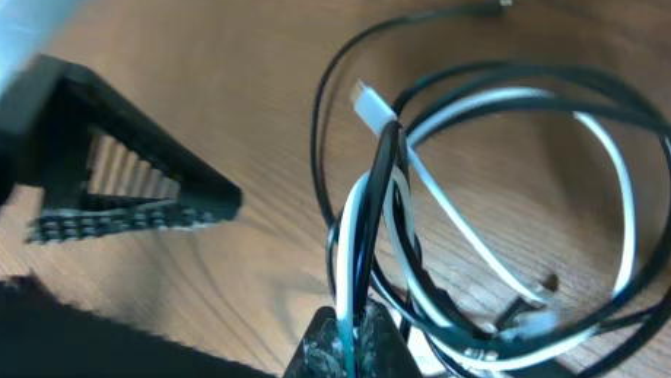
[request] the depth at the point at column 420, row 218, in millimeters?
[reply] 287 mm
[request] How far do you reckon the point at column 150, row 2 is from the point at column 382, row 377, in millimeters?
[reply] 513 mm
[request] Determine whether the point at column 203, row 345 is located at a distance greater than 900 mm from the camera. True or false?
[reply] False
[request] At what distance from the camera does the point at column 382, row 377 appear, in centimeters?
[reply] 7 cm
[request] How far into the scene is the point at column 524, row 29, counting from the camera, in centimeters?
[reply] 27 cm
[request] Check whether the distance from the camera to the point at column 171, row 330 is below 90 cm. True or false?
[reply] True
